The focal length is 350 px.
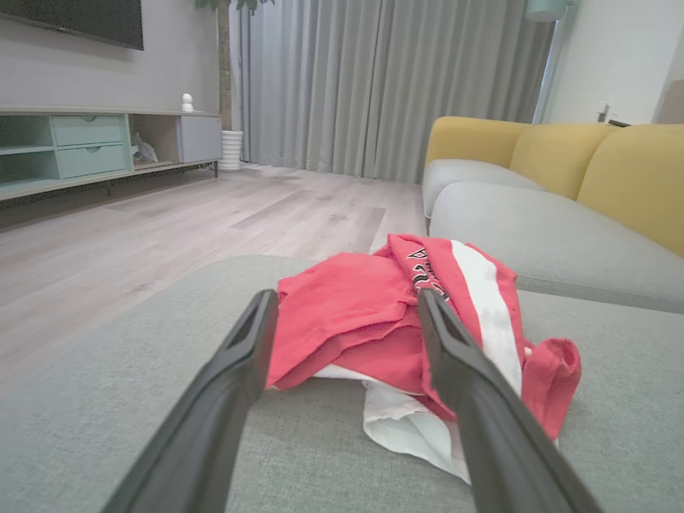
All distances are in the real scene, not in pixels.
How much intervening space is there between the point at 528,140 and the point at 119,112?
7.952ft

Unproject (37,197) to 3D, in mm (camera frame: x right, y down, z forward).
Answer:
(-1742, -338, 1969)

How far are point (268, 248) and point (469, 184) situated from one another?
0.893m

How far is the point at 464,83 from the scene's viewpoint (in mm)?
3272

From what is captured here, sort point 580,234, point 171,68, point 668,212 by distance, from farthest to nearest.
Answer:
1. point 171,68
2. point 668,212
3. point 580,234

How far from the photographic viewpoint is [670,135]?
3.443 feet

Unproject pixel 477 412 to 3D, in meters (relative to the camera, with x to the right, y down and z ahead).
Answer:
(0.027, 0.031, 0.067)

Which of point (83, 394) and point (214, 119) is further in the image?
point (214, 119)

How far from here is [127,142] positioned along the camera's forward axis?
77.29 inches

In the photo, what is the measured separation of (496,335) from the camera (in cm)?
23.0

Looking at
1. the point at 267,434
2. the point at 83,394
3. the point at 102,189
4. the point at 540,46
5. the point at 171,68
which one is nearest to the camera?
the point at 267,434

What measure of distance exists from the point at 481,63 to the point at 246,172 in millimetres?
2364

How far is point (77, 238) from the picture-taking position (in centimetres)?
145.7

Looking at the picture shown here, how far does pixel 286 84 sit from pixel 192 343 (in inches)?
148.01

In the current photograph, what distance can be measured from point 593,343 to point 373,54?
3.613 m

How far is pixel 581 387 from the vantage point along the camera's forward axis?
265 millimetres

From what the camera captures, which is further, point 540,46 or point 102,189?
point 540,46

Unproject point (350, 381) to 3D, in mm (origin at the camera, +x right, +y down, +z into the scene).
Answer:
(6, 95, 259)

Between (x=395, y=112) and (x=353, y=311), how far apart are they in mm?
3580

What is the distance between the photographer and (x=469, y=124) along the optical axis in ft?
8.749

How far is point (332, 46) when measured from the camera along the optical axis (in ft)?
11.099

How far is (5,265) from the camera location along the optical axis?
117.4 centimetres

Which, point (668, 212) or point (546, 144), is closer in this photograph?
point (668, 212)
